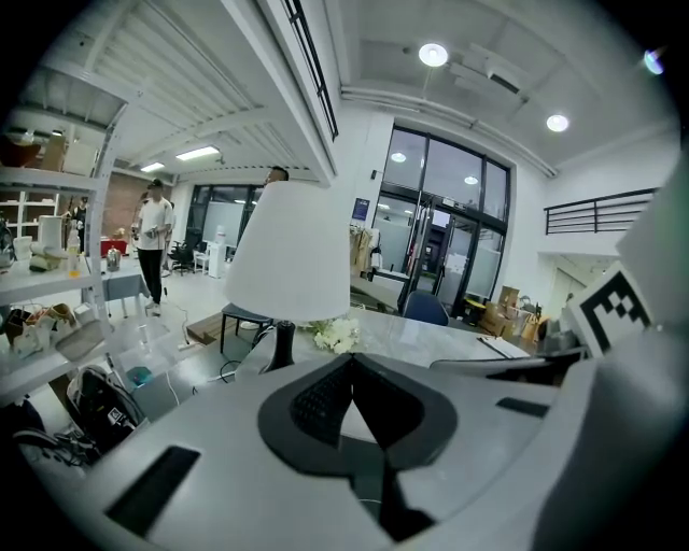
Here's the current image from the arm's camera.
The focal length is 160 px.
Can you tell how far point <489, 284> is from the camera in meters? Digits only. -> 3.39
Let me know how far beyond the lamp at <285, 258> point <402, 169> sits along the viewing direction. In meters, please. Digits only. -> 3.07
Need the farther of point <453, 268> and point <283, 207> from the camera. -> point <453, 268>
